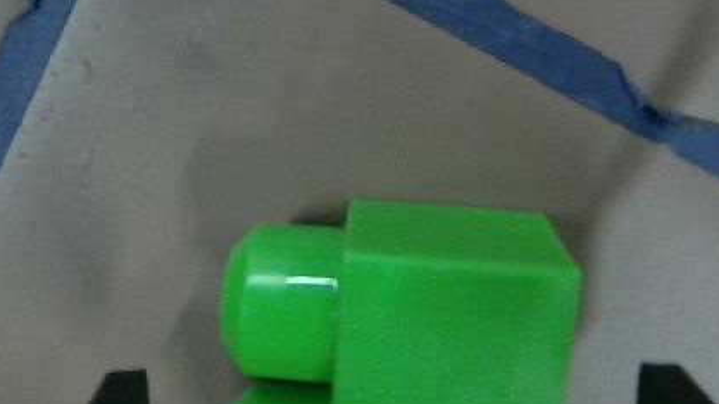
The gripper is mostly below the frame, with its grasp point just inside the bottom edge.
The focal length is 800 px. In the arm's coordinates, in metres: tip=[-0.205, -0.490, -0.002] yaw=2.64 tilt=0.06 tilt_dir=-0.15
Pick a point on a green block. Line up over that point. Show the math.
Green block: at (431, 313)
Spot straight below the gripper: (390, 391)
Error right in the image ≈ 0.006 m
Error up in the image ≈ 0.029 m
Image right, in the arm's axes = (cos(yaw), sin(yaw)) = (cos(2.64), sin(2.64)) = (-0.877, 0.481)
Image up, in the arm's axes = (-sin(yaw), cos(yaw)) = (-0.481, -0.877)
Move = error right × image right + error up × image up = 0.006 × (-0.877, 0.481) + 0.029 × (-0.481, -0.877) = (-0.019, -0.023) m
Goal = tip + move = (-0.205, -0.490) + (-0.019, -0.023) = (-0.224, -0.513) m
Distance to move = √((-0.019)² + (-0.023)²) = 0.030 m
Lined up before moving (within 0.02 m)? 0.030 ≥ 0.02, so no
